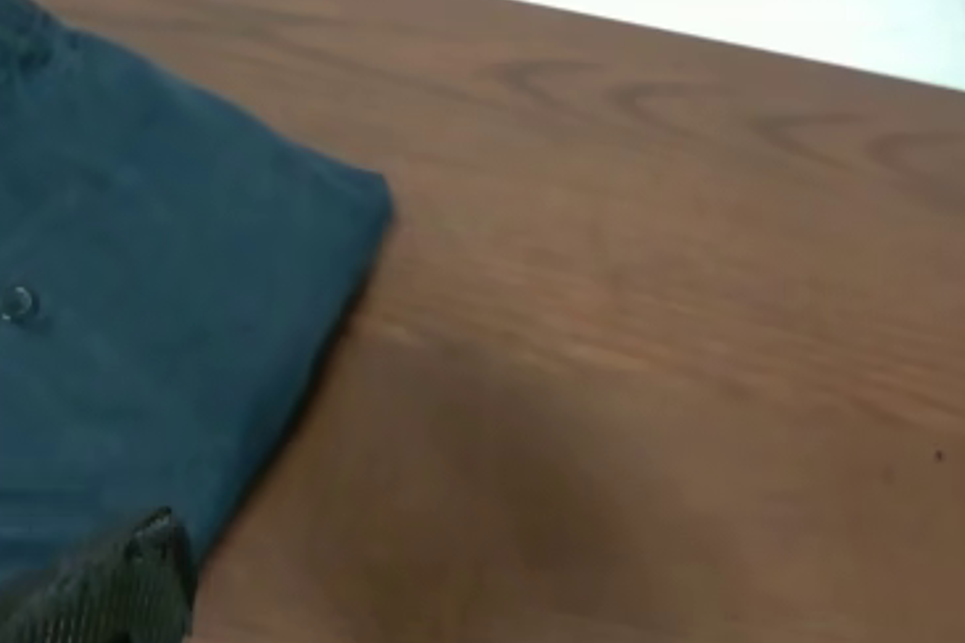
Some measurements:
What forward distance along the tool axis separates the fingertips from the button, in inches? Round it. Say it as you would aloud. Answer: nine inches
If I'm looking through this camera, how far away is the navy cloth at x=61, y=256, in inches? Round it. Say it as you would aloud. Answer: fourteen inches
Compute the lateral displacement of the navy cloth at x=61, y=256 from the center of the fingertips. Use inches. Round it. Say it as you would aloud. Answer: nine inches to the left
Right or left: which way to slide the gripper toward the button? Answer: left
